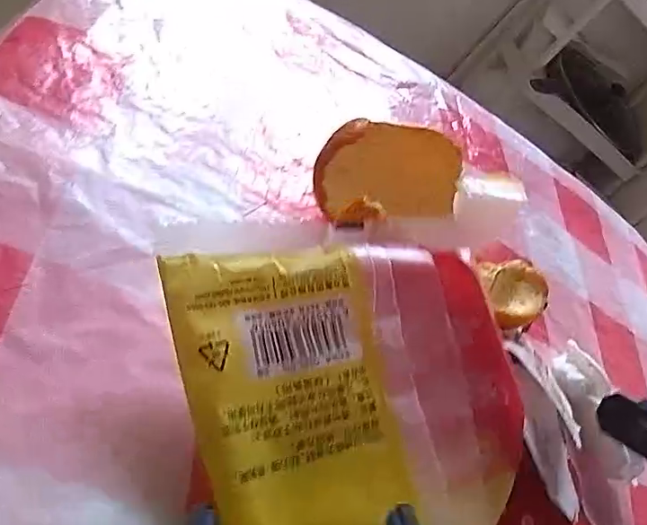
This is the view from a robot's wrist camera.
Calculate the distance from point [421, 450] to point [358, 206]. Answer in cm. 7.8 cm
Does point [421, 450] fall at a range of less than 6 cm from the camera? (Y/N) N
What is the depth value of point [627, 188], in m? 1.107 m
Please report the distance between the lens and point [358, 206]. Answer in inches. 6.7 in
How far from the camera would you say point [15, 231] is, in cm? 13.0 cm
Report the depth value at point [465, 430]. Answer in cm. 13.2 cm
